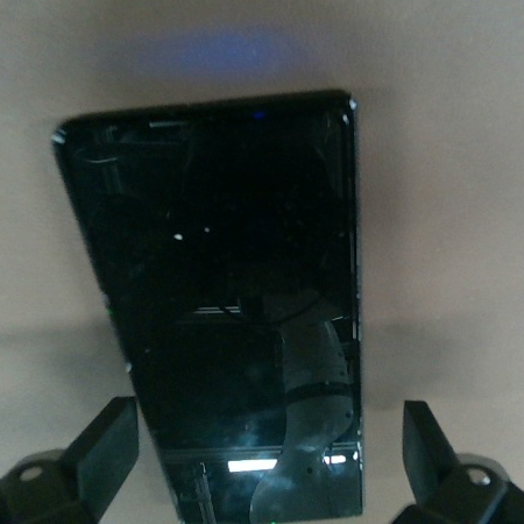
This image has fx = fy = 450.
Teleop check: in the wrist view, should I jog up or down to line up with the phone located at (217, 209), and how far?
A. down: 7 centimetres
B. up: 7 centimetres

B. up: 7 centimetres

In the photo, does the phone appear to the left of the hand?
A. Yes
B. No

A. Yes

